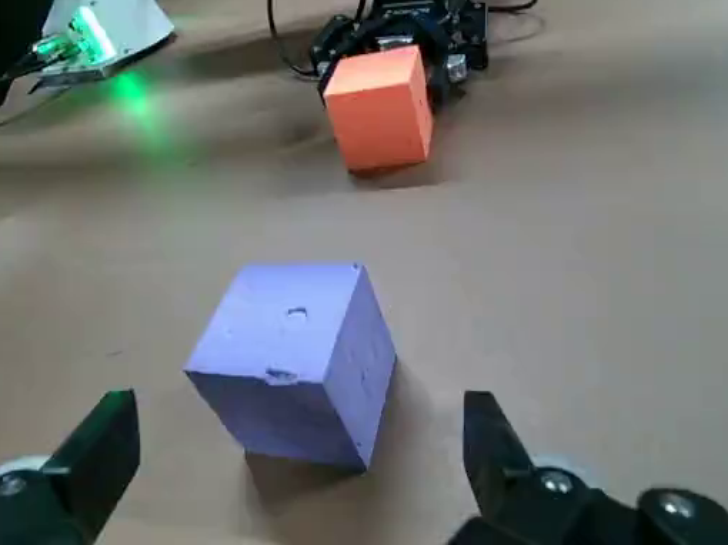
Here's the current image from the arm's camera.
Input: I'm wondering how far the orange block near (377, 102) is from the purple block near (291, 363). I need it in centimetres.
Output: around 21.3 cm
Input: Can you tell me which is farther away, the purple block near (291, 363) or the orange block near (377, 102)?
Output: the orange block
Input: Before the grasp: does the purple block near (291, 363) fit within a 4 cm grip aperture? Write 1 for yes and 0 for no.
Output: 0
